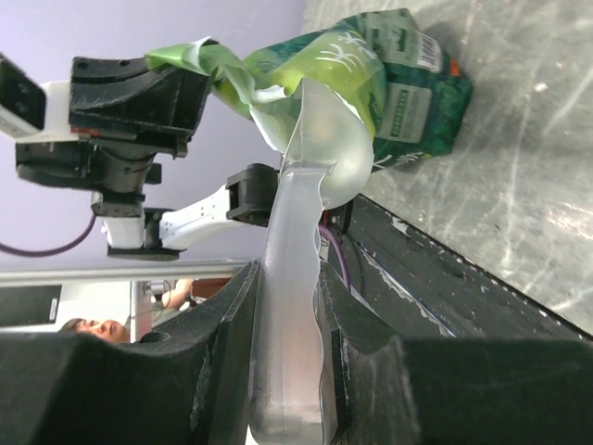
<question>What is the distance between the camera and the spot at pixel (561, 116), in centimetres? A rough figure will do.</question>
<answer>approx. 22 cm</answer>
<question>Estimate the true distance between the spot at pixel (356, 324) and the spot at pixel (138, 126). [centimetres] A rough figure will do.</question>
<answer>approx. 29 cm</answer>
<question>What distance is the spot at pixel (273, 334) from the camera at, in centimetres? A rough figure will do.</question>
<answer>approx. 12 cm</answer>
